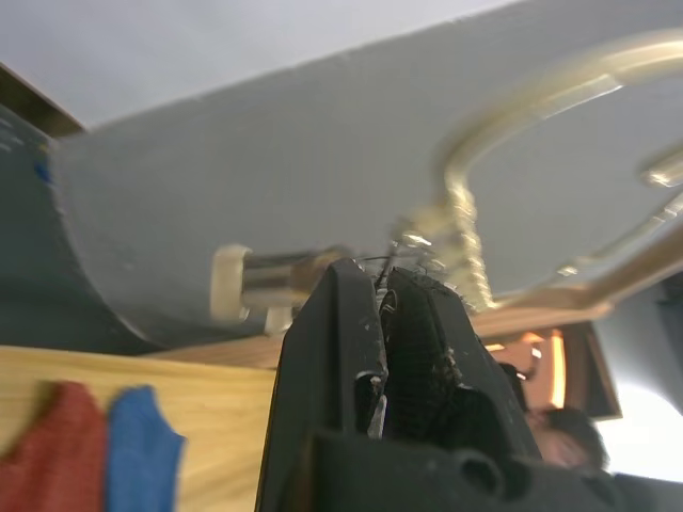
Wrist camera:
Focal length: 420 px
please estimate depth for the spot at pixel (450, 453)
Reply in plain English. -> The estimated depth of the spot at pixel (450, 453) from the camera is 5.3 cm.
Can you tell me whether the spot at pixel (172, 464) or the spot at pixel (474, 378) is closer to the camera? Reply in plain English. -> Checking the spot at pixel (172, 464) against the spot at pixel (474, 378), the one with less depth is the spot at pixel (474, 378).
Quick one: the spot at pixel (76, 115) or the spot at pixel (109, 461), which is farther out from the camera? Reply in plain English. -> Of the pair the spot at pixel (109, 461) and the spot at pixel (76, 115), the one farther out is the spot at pixel (76, 115).
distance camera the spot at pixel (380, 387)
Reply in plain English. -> Measured from the camera, the spot at pixel (380, 387) is 6.4 cm away.
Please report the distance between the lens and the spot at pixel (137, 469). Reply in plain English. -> The camera depth at the spot at pixel (137, 469) is 30.1 cm.
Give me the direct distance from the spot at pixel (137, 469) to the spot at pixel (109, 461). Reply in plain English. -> Taking depth into account, the spot at pixel (137, 469) and the spot at pixel (109, 461) are 2.4 cm apart.
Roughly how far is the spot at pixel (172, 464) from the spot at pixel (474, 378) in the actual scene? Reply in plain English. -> The 3D distance between the spot at pixel (172, 464) and the spot at pixel (474, 378) comes to 34.4 cm.
